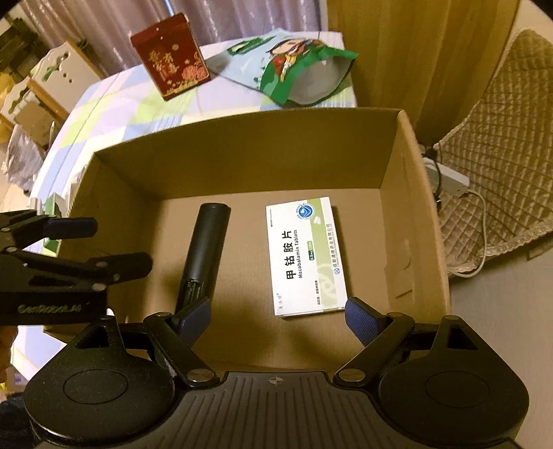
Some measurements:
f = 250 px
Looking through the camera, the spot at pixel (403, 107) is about 63.8 centimeters away.
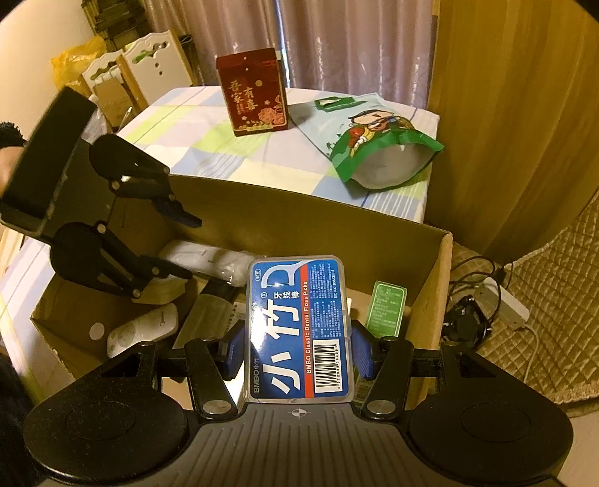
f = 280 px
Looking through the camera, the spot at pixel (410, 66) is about 101.0 centimeters away.
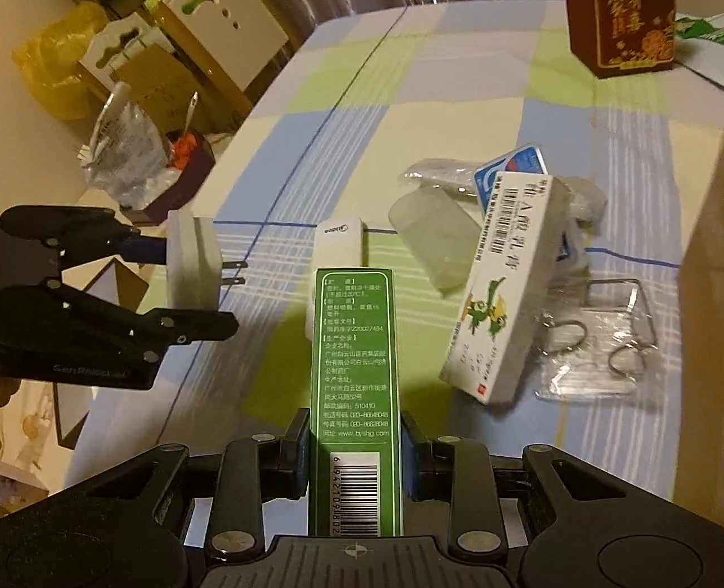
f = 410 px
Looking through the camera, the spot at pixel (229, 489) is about 7.0 centimeters away.
